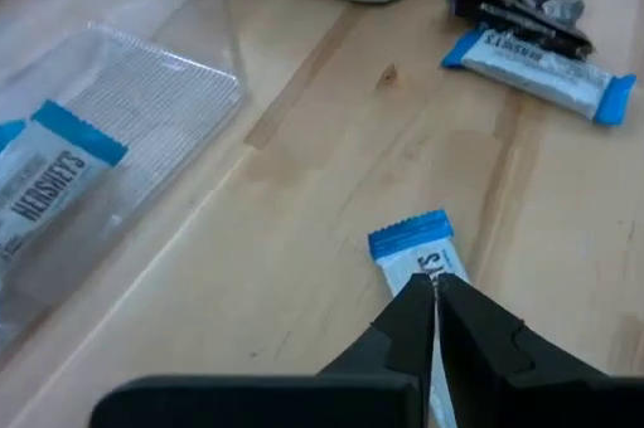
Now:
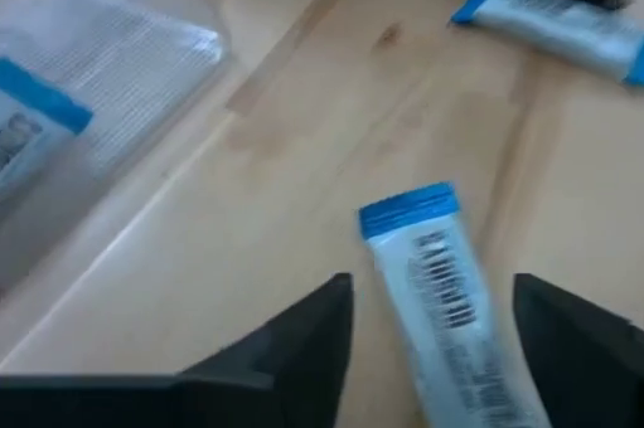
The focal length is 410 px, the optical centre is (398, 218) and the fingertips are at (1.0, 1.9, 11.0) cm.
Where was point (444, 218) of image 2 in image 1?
[440, 241]
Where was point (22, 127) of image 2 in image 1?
[68, 163]
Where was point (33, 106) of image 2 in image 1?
[76, 143]
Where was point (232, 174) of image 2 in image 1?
[252, 203]
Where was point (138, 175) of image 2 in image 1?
[168, 203]
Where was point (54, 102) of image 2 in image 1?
[94, 139]
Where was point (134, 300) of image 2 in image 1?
[173, 313]
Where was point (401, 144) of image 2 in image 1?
[401, 176]
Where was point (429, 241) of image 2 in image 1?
[428, 261]
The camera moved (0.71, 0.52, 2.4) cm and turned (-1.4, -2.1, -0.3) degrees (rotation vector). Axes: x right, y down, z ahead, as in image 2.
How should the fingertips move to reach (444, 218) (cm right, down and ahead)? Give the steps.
In image 1: (440, 241)
Lens distortion: small
Without the rotation = (440, 241) rotated by (1.4, 2.1, 0.3) degrees = (455, 231)
Shift in y = 231 - 218 = 13 px
Pixels from centre = 231 - 218 = 13 px
Depth = (focal length * move down - pixels from centre * move ahead) / shift = (410 * 0.52 - 13 * 2.4) / 13 = (213.2 - 31.2) / 13 = 182 / 13 = 14.0 cm
Right of the camera = (x - centre x) * depth / focal length = (444 - 398) * 14.0 / 410 = 1.6 cm
Down from the camera = (y - centre y) * depth / focal length = (218 - 218) * 14.0 / 410 = 0.0 cm
Offset = (right, down, depth) - fingertips = (1.6, 0.0, 14.0) - (1.0, 1.9, 11.0) = (0.6, -1.9, 3.0) cm
Would the fingertips close on that exact spot? no
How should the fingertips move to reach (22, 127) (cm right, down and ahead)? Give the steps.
In image 1: (68, 163)
Lens distortion: small
Without the rotation = (68, 163) rotated by (1.4, 2.1, 0.3) degrees = (91, 153)
Shift in x = 91 - 22 = 69 px
Pixels from centre = 91 - 398 = -307 px
Depth = (focal length * move right - pixels from centre * move ahead) / shift = (410 * 0.71 - (-307) * 2.4) / 69 = (291.1 - (-736.8)) / 69 = 1027.9 / 69 = 14.9 cm
Right of the camera: about -13.9 cm
Down from the camera: about -3.4 cm
Offset = (right, down, depth) - fingertips = (-13.9, -3.4, 14.9) - (1.0, 1.9, 11.0) = (-14.9, -5.3, 3.9) cm
Would the fingertips close on that exact spot? no
